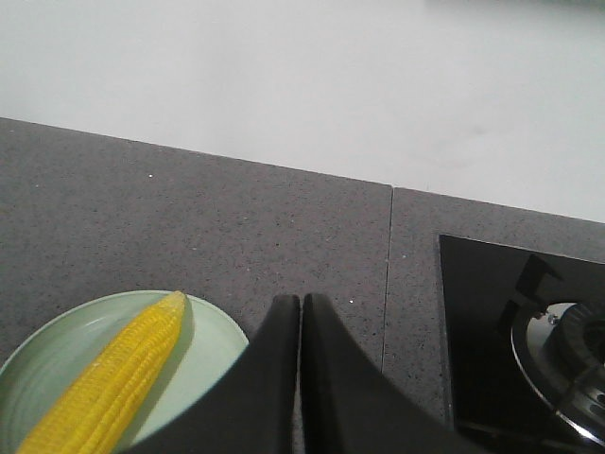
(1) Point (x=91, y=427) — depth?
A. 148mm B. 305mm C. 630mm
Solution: B. 305mm
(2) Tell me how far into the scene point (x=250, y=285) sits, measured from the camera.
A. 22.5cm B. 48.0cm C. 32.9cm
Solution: B. 48.0cm
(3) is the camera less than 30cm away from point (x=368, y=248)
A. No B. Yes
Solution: A. No
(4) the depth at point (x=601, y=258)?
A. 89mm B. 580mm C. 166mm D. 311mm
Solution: B. 580mm
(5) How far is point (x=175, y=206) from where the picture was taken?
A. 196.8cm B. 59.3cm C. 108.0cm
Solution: B. 59.3cm
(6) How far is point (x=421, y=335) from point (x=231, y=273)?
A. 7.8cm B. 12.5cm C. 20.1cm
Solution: C. 20.1cm
